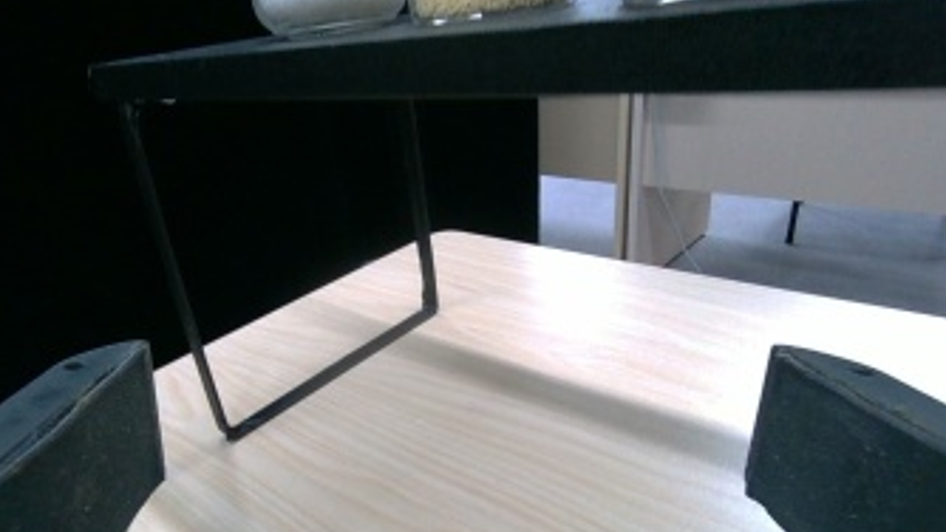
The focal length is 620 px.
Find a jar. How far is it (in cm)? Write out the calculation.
Position in the image: (346, 9)
Opposite edges: (256, 8), (400, 8)
Apparent size = 400 - 256 = 144 px
True size ≈ 6.0 cm
Distance from the camera = focal length × true size / apparent size = 620 × 6.0 / 144 = 25.8 cm
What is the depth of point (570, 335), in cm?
44.0
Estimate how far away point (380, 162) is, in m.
1.203
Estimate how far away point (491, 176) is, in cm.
139.7
